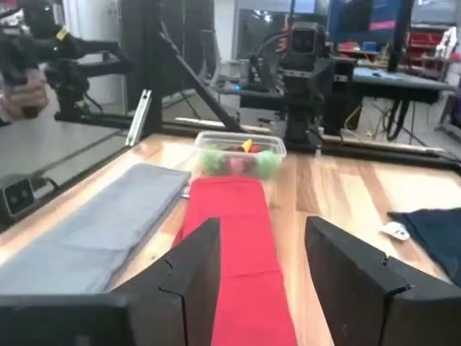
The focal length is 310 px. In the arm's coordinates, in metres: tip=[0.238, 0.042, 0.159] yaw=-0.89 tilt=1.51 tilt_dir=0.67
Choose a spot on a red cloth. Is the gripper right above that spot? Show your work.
Red cloth: at (254, 322)
Going straight down, the gripper lands: below the image
Gap right in the image ≈ 0.026 m
Gap up in the image ≈ 0.110 m
Image right, in the arm's axes = (cos(yaw), sin(yaw)) = (cos(-0.89), sin(-0.89)) = (0.629, -0.777)
Image up, in the arm's axes = (-sin(yaw), cos(yaw)) = (0.777, 0.629)
Move = gap right × image right + gap up × image up = 0.026 × (0.629, -0.777) + 0.110 × (0.777, 0.629) = (0.102, 0.049) m
New position = tip + move = (0.238, 0.042) + (0.102, 0.049) = (0.340, 0.091) m
Distance to move = √(0.102² + 0.049²) = 0.113 m
Lined up (within 0.02 m)? 0.113 ≥ 0.02, so no
